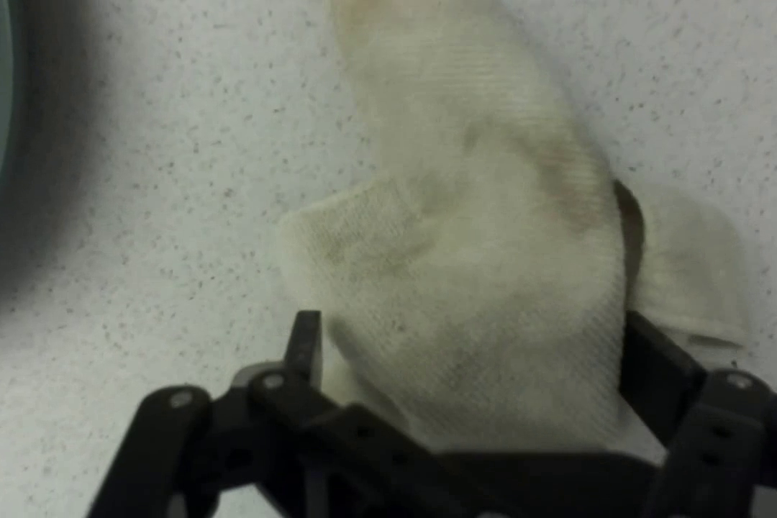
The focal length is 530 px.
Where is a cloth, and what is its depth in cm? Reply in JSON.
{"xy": [472, 273], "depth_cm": 17.0}
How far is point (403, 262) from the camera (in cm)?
18.2
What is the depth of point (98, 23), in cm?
19.3
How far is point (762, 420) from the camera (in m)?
0.103
